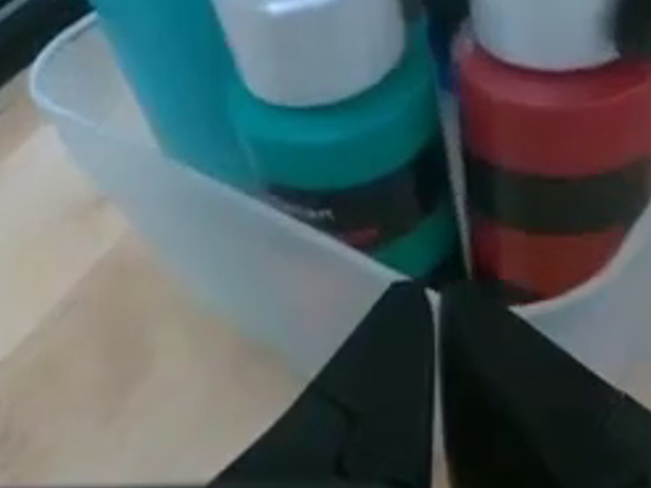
Prompt: Depth check: is the spot at pixel (83,325) in front of the spot at pixel (301,228) from the camera's point of view?
A: Yes B: No
Response: B

Prompt: How far off is the spot at pixel (367,246) from whoever took this picture?
A: 6 inches B: 24 inches C: 3 inches D: 12 inches
Response: A

Prompt: What's the camera's distance to the spot at pixel (138,244)?
A: 30 inches B: 5 inches C: 9 inches D: 17 inches
Response: C

Prompt: The spot at pixel (594,428) is how far from the camera?
A: 11 inches B: 1 inch C: 6 inches D: 3 inches
Response: D

